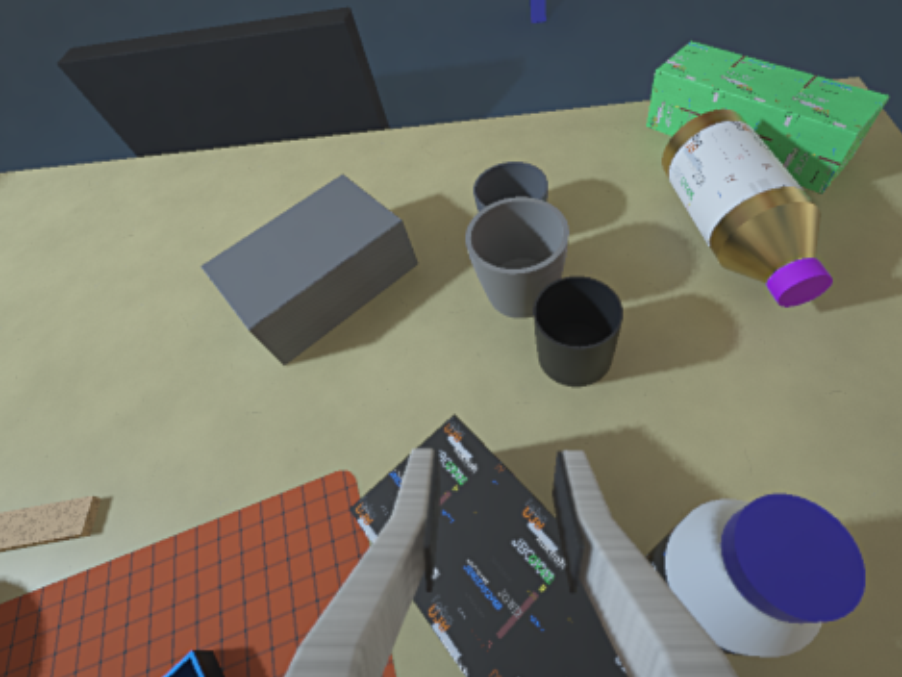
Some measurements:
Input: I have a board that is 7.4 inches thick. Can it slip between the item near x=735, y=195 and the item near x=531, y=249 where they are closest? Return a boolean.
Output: False
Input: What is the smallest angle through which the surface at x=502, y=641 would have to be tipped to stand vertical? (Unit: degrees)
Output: Approximately 90 degrees.
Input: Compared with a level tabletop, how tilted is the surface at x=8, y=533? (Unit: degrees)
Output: Approximately 0 degrees.
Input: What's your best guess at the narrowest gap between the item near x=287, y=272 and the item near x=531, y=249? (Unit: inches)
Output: Approximately 2.1 inches.
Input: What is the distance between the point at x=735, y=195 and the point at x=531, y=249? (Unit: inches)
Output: Approximately 5.2 inches.
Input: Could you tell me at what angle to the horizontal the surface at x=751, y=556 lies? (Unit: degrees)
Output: Approximately 1 degree.
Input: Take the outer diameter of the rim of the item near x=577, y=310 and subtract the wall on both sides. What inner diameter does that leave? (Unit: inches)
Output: Approximately 1.9 inches.
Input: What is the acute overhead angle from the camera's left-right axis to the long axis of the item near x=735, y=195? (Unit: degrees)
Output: Approximately 83 degrees.
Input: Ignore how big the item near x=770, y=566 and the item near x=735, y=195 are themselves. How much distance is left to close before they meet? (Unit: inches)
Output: Approximately 5.7 inches.
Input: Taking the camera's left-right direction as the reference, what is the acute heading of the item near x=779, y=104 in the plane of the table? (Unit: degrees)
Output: Approximately 46 degrees.
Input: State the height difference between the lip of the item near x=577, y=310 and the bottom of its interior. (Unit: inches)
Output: Approximately 1.9 inches.
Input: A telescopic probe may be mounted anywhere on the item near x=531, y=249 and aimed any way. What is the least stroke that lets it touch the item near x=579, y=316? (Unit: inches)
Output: Approximately 0.3 inches.
